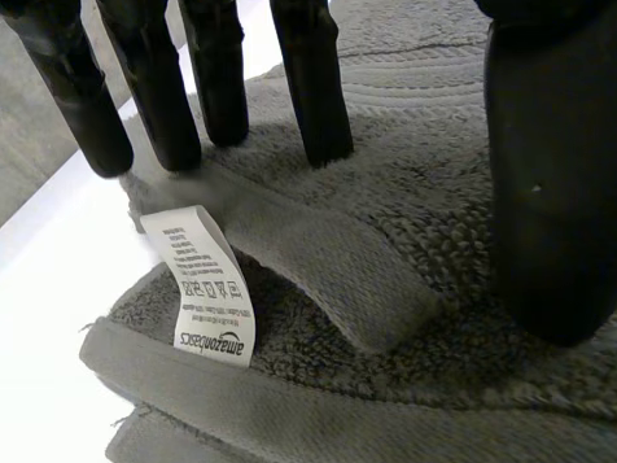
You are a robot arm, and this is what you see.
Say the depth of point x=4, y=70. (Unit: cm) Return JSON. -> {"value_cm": 55.4}
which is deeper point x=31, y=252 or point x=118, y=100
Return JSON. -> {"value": "point x=118, y=100"}
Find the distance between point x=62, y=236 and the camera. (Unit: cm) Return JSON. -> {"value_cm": 39.0}
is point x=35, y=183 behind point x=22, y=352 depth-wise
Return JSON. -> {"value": true}
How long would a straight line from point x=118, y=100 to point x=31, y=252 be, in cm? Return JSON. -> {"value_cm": 29.0}
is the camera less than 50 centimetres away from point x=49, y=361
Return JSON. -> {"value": true}
